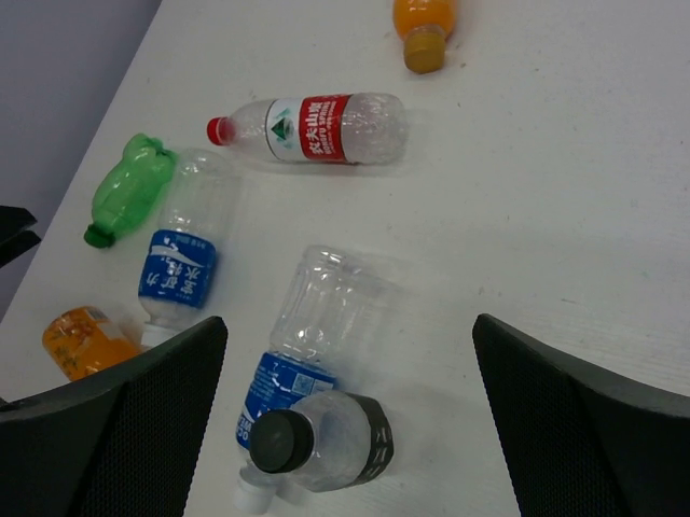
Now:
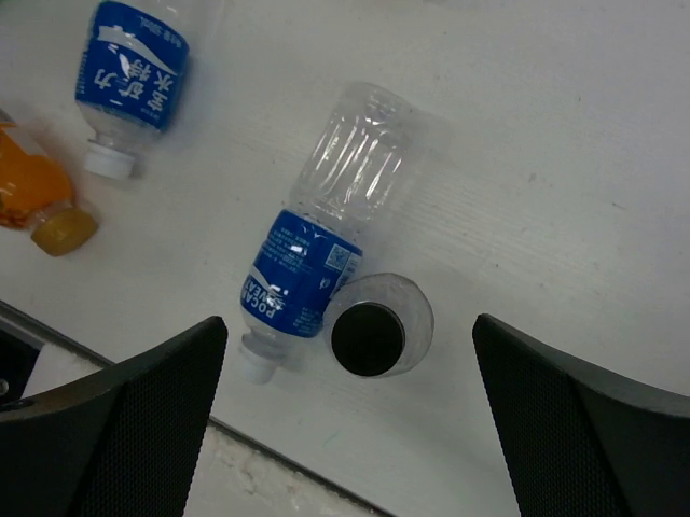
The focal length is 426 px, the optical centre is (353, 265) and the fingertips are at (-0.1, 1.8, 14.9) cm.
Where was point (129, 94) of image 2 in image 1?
[168, 285]
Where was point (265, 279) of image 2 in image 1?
[249, 412]
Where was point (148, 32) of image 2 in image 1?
[180, 243]
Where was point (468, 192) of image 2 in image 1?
[427, 314]
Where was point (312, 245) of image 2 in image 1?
[279, 375]
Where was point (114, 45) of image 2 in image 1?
[159, 256]
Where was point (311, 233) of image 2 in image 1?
[279, 366]
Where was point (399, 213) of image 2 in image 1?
[373, 343]
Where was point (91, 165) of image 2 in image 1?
[144, 340]
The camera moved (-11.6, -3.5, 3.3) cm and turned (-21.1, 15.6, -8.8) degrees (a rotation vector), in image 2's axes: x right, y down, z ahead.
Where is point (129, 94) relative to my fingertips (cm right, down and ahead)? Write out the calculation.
In image 1: (168, 285)
Lens distortion: small
Without the rotation = (168, 285) rotated by (21.1, -15.6, 8.8) degrees = (-2, 63)
Shift in x = -2 - 129 = -131 px
Pixels from centre = -2 - 353 = -355 px
Depth = (focal length × move right - pixels from centre × move ahead) / shift = (426 × (-11.6) - (-355) × 3.3) / (-131) = (-4941.6 - (-1171.5)) / (-131) = -3770.1 / (-131) = 28.8 cm
Right of the camera ≈ -15.4 cm
Down from the camera ≈ -11.8 cm
From the fingertips = (right, down, depth) - fingertips = (-15.4, -11.8, 28.8) - (-0.1, 1.8, 14.9) = (-15.3, -13.6, 13.9) cm
Between the fingers? no
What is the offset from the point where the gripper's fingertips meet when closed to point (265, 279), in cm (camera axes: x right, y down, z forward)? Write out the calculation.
In image 1: (249, 412)
Lens distortion: small
Without the rotation = (249, 412) rotated by (21.1, -15.6, 8.8) degrees = (111, 229)
Shift in x = 111 - 265 = -154 px
Pixels from centre = 111 - 353 = -242 px
Depth = (focal length × move right - pixels from centre × move ahead) / shift = (426 × (-11.6) - (-242) × 3.3) / (-154) = (-4941.6 - (-798.6)) / (-154) = -4143 / (-154) = 26.9 cm
Right of the camera = (x - centre x) × depth / focal length = (265 - 353) × 26.9 / 426 = -5.6 cm
Down from the camera = (y - centre y) × depth / focal length = (279 - 265) × 26.9 / 426 = 0.9 cm
From the fingertips = (right, down, depth) - fingertips = (-5.6, 0.9, 26.9) - (-0.1, 1.8, 14.9) = (-5.5, -0.9, 12.0) cm
Between the fingers? no
